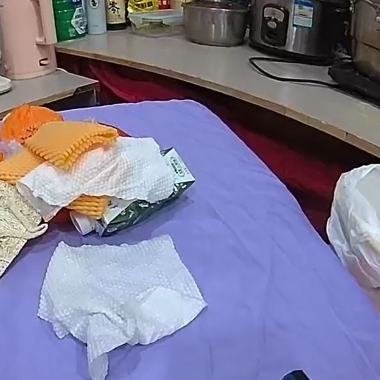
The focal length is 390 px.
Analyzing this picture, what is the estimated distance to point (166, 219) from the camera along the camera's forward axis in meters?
0.42

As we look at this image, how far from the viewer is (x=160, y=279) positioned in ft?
1.10

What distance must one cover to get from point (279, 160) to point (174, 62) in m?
0.31

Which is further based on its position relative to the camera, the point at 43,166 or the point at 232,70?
the point at 232,70

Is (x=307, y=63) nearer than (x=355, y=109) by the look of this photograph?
No

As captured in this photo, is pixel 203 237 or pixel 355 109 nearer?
pixel 203 237

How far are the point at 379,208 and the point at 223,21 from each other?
67.4 cm

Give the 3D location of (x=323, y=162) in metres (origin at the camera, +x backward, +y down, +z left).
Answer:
(-0.718, -0.059, -0.255)

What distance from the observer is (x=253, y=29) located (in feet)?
3.21

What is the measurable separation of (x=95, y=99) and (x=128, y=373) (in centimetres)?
77.0

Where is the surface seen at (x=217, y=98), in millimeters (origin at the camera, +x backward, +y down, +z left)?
(-821, -195, -61)

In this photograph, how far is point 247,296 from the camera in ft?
1.10

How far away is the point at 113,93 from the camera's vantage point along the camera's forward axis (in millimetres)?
953

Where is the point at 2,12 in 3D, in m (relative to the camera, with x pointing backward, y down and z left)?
(-0.850, -0.479, 0.445)

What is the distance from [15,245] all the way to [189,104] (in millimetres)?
462

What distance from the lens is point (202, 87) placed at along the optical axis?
2.693ft

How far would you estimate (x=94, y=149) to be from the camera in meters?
0.34

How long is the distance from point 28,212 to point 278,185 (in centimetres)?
31.1

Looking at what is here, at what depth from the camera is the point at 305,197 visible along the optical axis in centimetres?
73.7

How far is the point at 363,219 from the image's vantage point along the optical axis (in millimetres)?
399

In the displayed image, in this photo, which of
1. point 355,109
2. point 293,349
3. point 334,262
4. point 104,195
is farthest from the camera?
point 355,109

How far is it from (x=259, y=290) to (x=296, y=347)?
66 mm

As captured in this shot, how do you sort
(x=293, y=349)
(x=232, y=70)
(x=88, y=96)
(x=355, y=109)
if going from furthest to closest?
(x=88, y=96) → (x=232, y=70) → (x=355, y=109) → (x=293, y=349)
